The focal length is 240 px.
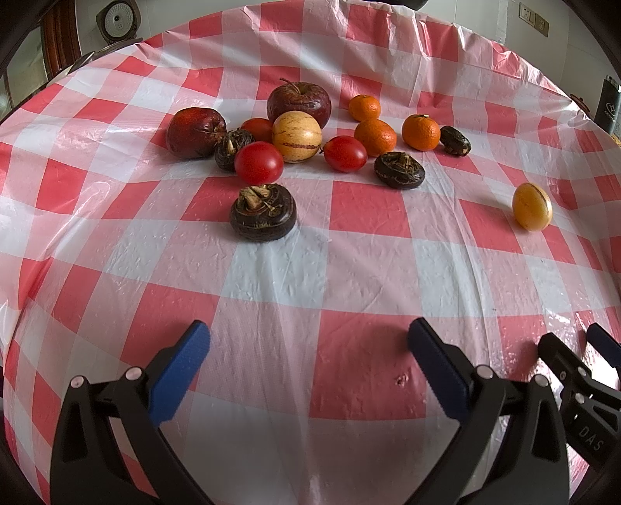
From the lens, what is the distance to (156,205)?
0.18 m

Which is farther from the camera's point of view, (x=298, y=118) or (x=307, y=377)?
(x=298, y=118)

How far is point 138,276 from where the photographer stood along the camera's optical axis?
13.5cm

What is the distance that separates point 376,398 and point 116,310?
16.6 cm

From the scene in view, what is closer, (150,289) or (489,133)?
(150,289)

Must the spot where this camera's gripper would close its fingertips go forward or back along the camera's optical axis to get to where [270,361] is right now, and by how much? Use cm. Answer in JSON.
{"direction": "back", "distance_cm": 2.4}

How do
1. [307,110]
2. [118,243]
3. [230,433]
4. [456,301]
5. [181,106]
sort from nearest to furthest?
[230,433] < [456,301] < [118,243] < [307,110] < [181,106]

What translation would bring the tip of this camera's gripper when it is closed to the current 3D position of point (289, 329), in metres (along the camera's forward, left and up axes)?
(-0.014, 0.010, -0.003)

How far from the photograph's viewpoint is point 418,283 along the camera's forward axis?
131 mm

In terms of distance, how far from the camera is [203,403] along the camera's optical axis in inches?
3.62

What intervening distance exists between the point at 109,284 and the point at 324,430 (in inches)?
6.70

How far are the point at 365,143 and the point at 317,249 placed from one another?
0.12 metres

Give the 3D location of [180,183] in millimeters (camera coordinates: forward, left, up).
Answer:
(195, 122, 68)

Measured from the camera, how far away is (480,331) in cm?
11.1

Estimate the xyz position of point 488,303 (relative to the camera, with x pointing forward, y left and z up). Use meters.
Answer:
(0.121, -0.116, -0.031)

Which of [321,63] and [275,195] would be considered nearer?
[275,195]

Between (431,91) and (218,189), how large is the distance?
0.31m

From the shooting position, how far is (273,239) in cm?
14.7

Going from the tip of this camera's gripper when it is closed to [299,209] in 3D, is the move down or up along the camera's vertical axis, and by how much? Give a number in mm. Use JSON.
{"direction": "up", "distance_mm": 67}

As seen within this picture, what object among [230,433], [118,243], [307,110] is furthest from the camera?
[307,110]

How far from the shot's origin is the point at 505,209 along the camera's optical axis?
0.578 feet

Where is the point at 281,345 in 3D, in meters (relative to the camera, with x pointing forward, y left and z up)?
(0.112, 0.014, -0.044)

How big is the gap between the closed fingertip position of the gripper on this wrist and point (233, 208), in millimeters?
81

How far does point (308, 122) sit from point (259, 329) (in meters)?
0.16

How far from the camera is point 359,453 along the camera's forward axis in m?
0.08

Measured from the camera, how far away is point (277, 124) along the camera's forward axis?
17.8 cm

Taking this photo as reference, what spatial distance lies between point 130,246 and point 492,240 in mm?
291
